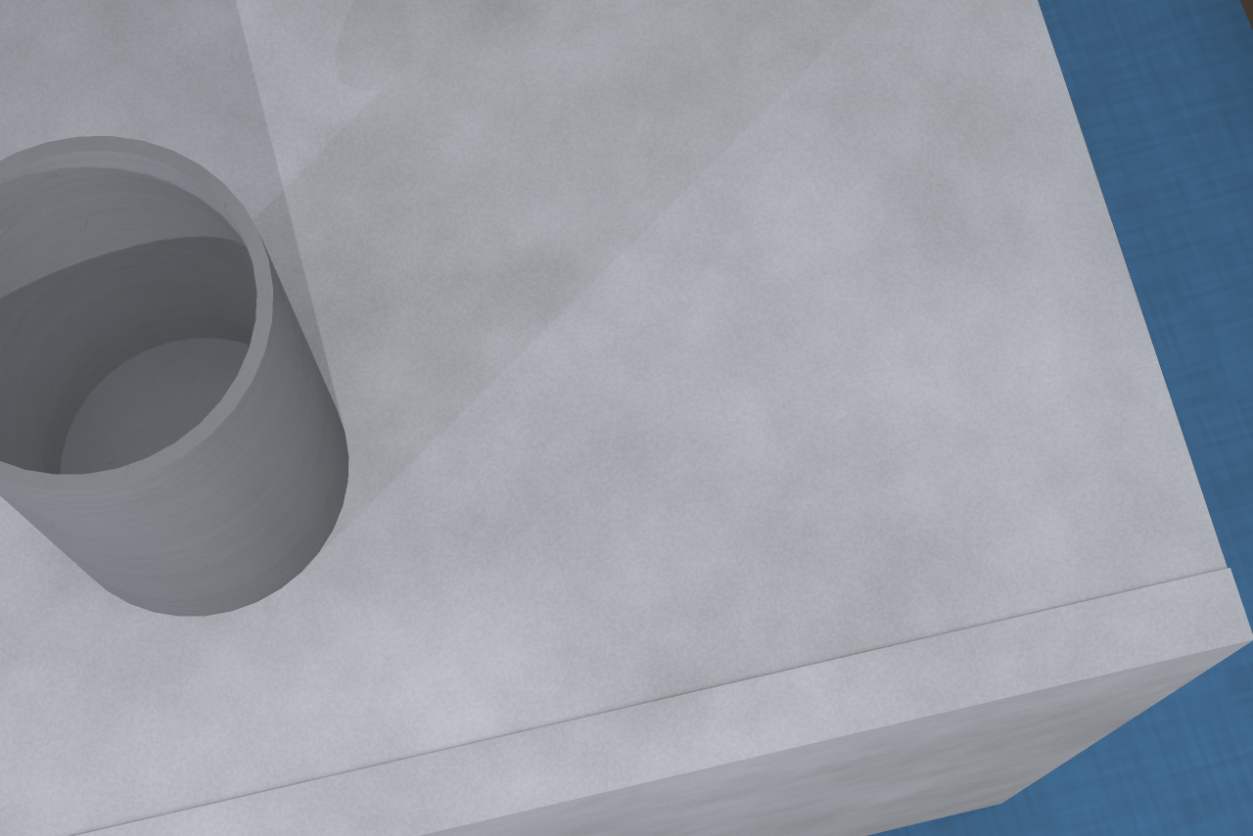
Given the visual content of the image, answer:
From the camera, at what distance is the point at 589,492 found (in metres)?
0.46

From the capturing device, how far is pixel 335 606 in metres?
0.45

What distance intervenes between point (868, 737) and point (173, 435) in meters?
0.18

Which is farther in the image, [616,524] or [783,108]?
[783,108]

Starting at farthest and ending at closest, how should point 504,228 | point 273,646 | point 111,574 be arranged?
point 504,228 > point 273,646 > point 111,574

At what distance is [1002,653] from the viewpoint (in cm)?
44.9

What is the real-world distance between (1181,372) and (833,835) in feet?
0.80

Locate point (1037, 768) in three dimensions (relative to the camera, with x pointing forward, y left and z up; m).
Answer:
(0.640, -0.133, -0.114)

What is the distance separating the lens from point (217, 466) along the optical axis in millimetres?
367

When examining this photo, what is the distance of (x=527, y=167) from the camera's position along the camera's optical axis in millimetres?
486

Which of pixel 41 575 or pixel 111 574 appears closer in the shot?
pixel 111 574

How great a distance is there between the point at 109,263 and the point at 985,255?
20.6 cm

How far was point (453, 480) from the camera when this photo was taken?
46.1cm

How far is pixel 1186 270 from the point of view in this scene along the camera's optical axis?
2.671 ft

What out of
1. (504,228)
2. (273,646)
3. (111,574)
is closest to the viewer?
(111,574)

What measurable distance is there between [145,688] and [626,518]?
0.380 ft

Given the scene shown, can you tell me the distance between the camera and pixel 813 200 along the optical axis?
483 millimetres

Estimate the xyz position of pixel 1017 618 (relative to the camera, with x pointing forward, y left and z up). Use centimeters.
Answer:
(45.1, -8.9, -4.6)

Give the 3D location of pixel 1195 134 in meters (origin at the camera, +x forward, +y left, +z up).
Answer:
(0.833, -0.240, 0.120)

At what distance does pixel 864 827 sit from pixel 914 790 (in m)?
0.10

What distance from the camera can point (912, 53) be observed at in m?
0.50

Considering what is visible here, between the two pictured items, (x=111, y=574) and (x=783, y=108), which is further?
(x=783, y=108)

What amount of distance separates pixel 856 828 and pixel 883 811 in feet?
0.15
